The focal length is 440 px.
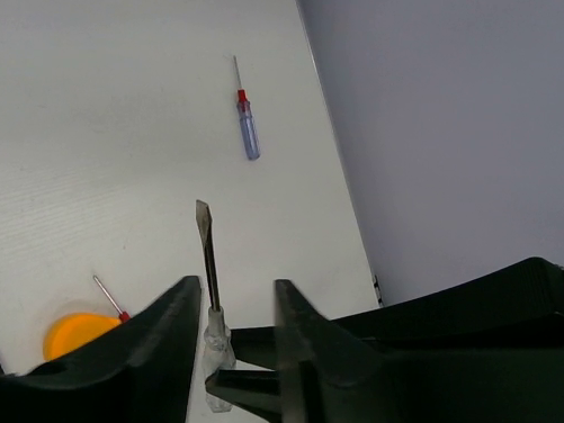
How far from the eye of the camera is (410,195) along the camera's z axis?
0.695 metres

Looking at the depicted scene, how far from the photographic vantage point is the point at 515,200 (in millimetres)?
610

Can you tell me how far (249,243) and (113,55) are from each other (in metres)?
0.248

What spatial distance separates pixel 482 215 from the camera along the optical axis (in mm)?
642

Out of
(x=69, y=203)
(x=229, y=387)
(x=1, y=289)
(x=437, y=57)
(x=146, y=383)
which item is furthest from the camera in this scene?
(x=437, y=57)

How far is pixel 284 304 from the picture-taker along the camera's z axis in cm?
11.9

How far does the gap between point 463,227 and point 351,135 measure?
221 mm

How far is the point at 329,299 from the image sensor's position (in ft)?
2.058

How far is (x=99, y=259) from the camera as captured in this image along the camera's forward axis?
15.10 inches

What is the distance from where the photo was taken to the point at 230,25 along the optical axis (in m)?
0.545

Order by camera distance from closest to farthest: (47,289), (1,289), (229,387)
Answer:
(229,387) → (1,289) → (47,289)

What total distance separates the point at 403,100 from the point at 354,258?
0.243 meters

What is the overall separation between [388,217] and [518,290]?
59.4cm

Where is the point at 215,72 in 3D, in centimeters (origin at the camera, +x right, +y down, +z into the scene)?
(-7.8, -16.1, 51.7)

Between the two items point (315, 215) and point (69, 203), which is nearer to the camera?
point (69, 203)

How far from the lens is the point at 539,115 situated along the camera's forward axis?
0.566 metres

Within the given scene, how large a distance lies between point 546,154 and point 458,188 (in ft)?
0.379

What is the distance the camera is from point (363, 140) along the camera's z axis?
713 millimetres

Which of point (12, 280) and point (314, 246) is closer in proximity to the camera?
point (12, 280)

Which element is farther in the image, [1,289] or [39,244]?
[39,244]

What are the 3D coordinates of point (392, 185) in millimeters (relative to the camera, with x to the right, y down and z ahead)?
(173, -41, 708)

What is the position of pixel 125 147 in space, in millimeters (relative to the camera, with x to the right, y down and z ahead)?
(-150, -61, 418)

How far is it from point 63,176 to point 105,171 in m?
0.039
